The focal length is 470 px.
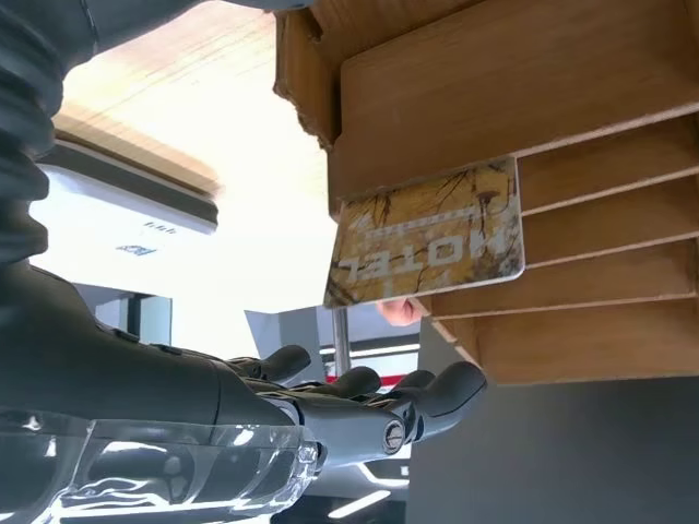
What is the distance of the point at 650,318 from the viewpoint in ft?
0.690

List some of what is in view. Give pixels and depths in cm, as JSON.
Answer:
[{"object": "rack", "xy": [581, 98], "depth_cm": 11.7}]

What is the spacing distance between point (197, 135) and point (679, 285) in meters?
0.240

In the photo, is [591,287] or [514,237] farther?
[591,287]

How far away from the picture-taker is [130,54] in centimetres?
20.0

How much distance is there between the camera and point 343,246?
13.8 cm

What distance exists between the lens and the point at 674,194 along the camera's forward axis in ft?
0.482

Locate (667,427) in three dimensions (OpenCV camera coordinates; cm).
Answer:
(17.4, 9.0, 24.7)

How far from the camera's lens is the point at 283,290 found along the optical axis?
625 millimetres

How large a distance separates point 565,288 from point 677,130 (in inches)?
3.01

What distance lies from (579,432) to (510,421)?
1.60 inches

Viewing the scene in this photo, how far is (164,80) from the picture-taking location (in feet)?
0.711

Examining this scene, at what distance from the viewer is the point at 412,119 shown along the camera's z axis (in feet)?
0.464

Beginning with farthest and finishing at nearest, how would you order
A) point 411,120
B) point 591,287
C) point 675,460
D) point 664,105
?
point 675,460 → point 591,287 → point 411,120 → point 664,105

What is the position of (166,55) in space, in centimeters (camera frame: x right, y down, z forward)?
(-7.7, -8.8, 20.2)

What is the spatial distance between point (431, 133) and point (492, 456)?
0.233m

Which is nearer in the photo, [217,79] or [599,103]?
[599,103]

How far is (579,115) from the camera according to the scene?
0.116m
